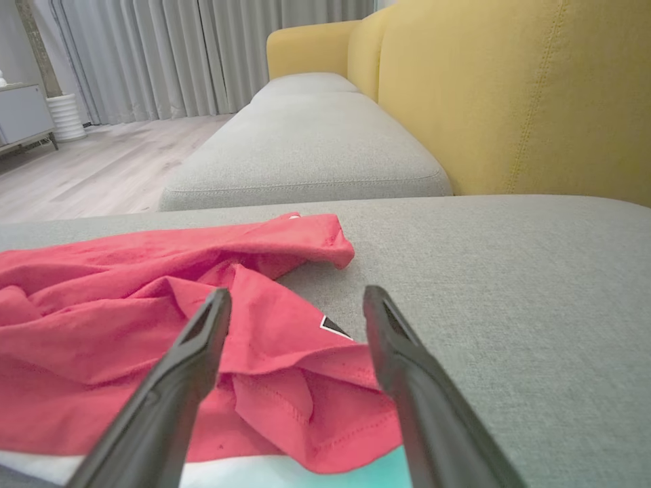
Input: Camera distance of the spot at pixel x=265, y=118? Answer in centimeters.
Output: About 96.9 cm.
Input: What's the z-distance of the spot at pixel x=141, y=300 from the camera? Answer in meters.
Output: I'd say 0.171 m.
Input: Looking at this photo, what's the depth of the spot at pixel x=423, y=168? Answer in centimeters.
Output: Around 64.4 cm.
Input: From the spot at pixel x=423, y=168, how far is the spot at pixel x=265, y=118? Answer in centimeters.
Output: The distance is about 52.6 cm.
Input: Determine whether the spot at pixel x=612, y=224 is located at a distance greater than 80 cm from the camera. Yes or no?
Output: no
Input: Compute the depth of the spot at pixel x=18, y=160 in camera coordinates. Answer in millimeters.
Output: That's 2286 mm.
